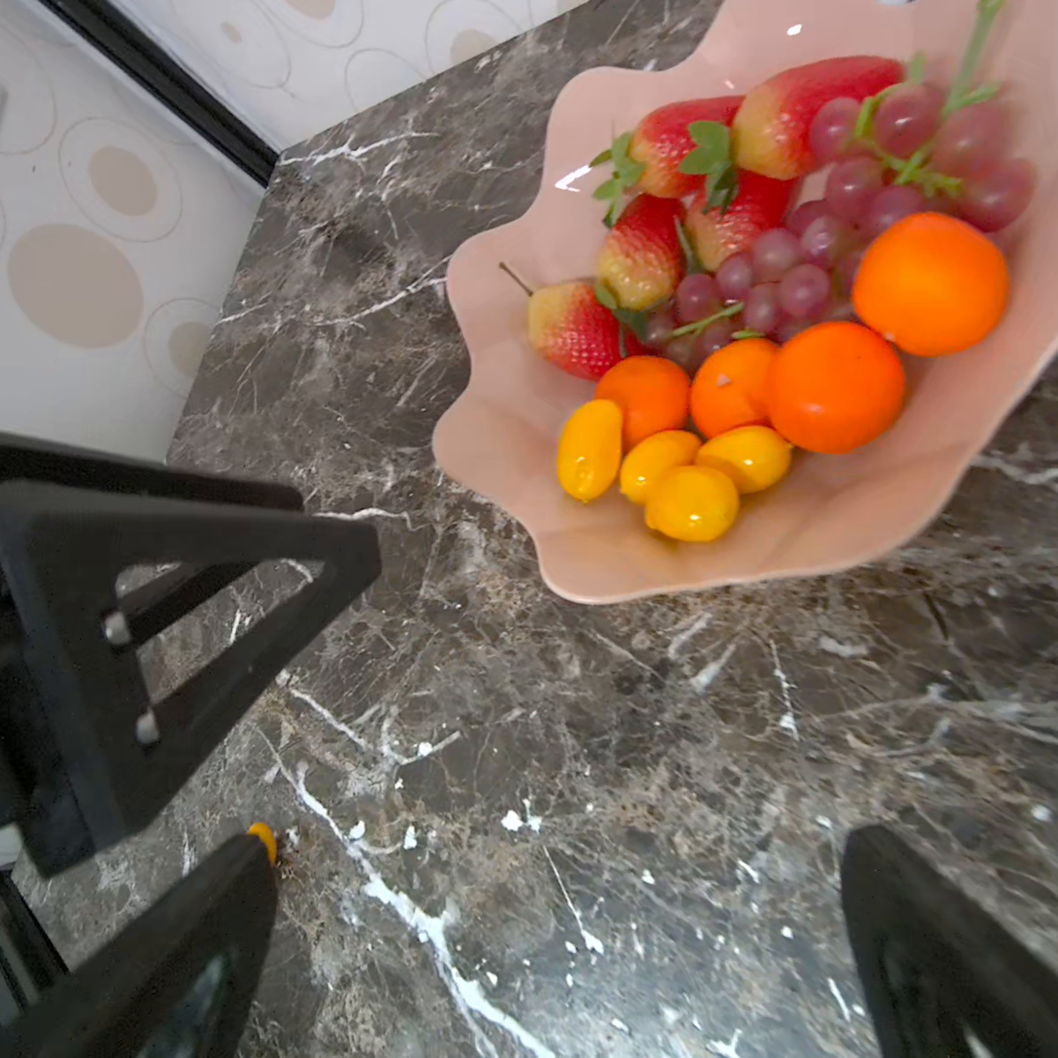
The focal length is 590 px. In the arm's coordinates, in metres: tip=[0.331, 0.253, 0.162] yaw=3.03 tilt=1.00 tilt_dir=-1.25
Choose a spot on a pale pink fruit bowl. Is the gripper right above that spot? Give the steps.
Pale pink fruit bowl: at (852, 504)
Going straight down, the gripper lands at: (786, 820)
Offset right in the picture ≈ 0.044 m
Offset up in the picture ≈ 0.086 m
Picture right, in the arm's axes = (cos(yaw), sin(yaw)) = (cos(3.03), sin(3.03)) = (-0.994, 0.111)
Picture up, in the arm's axes = (-sin(yaw), cos(yaw)) = (-0.111, -0.994)
Move = offset right * picture right + offset up * picture up = 0.044 * (-0.994, 0.111) + 0.086 * (-0.111, -0.994) = (-0.053, -0.081) m
New position = tip + move = (0.331, 0.253) + (-0.053, -0.081) = (0.278, 0.172) m
Distance to move = sqrt((-0.053)^2 + (-0.081)^2) = 0.097 m
Lined up (within 0.02 m)? 0.097 >= 0.02, so no
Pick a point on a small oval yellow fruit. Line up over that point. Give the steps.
Small oval yellow fruit: at (587, 465)
Going straight down, the gripper lands at: (786, 820)
Offset right in the picture ≈ -0.047 m
Offset up in the picture ≈ 0.124 m
Picture right, in the arm's axes = (cos(yaw), sin(yaw)) = (cos(3.03), sin(3.03)) = (-0.994, 0.111)
Picture up, in the arm's axes = (-sin(yaw), cos(yaw)) = (-0.111, -0.994)
Move = offset right * picture right + offset up * picture up = -0.047 * (-0.994, 0.111) + 0.124 * (-0.111, -0.994) = (0.033, -0.128) m
New position = tip + move = (0.331, 0.253) + (0.033, -0.128) = (0.364, 0.125) m
Distance to move = sqrt(0.033^2 + (-0.128)^2) = 0.132 m
Lined up to begin with (within 0.02 m)? 0.132 >= 0.02, so no
